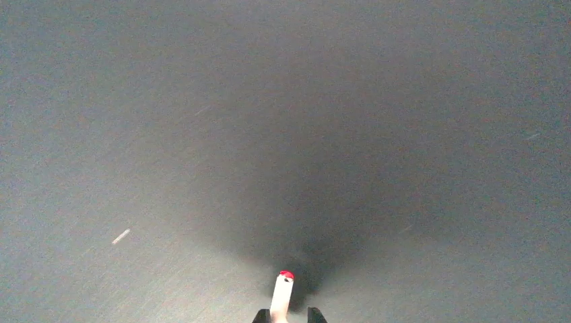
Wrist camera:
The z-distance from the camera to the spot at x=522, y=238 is 119mm.
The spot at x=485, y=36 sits 119mm from the camera.
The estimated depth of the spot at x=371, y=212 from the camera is 120mm.
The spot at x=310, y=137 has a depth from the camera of 120mm.
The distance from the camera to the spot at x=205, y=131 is 121mm.
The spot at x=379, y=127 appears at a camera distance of 120mm.
